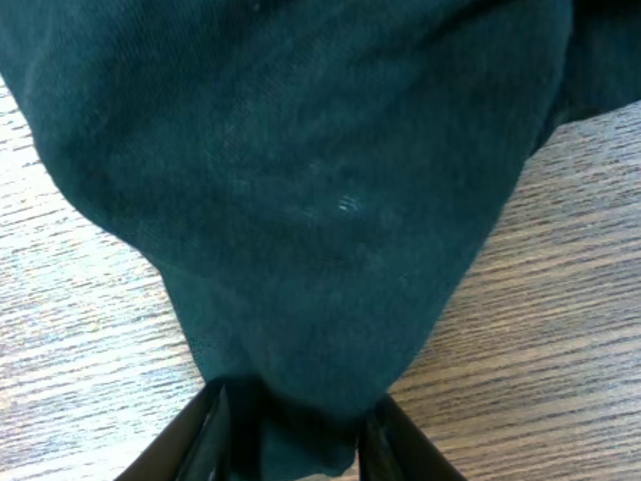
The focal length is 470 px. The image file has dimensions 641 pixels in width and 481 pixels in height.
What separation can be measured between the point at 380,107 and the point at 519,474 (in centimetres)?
8.5

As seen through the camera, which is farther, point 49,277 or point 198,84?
point 49,277

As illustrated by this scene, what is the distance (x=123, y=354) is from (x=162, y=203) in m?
0.040

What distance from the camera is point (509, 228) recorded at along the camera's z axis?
3.73 inches

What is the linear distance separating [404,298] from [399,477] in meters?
0.033

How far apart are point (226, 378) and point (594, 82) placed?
0.289 feet

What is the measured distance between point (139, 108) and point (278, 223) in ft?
0.096

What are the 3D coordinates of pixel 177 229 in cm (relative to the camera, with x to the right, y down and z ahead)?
(-2.5, -0.2, 8.0)

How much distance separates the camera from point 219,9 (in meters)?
0.070

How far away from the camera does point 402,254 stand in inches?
3.32

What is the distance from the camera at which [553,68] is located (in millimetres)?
79

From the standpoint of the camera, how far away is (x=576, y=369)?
10.0cm

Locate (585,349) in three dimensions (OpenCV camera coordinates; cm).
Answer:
(5.5, 2.3, 9.9)

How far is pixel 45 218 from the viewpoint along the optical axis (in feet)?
0.307

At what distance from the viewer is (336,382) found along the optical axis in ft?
0.289

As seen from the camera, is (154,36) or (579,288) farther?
(579,288)

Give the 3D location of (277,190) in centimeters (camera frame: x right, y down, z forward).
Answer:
(-0.8, -0.9, 8.0)

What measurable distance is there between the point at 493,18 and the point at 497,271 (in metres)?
0.047

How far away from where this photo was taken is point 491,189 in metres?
0.082

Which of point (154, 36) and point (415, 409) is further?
point (415, 409)

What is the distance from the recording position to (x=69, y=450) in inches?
4.04
